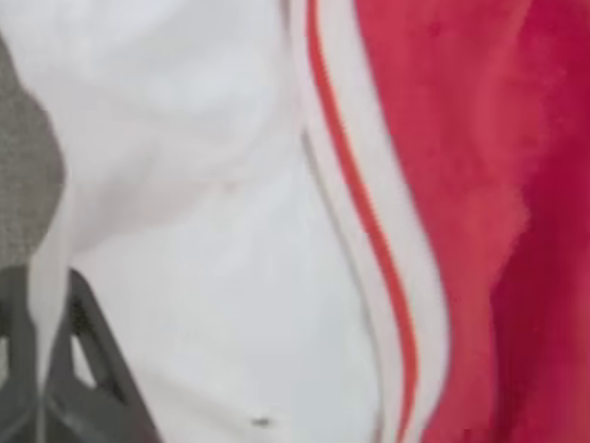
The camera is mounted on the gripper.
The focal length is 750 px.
How far does the camera sit from the point at (265, 219) (inches)? A rough figure will do. Just the number.
7
depth of the point at (167, 345)
Give it in inches. A rough figure will do. Just the number.
6
Would you say the point at (169, 17) is behind the point at (393, 359), depth-wise, from the camera's view?
No.
what is distance of the point at (336, 255) to the camera
Give it in inches. A rough figure will do. Just the number.
7
In this photo, does the point at (293, 264) lie less than 10 inches from the point the shot was taken from?
Yes.
Estimate depth: the point at (420, 149). Give it in inches. A rough figure will do. Just the number.
7
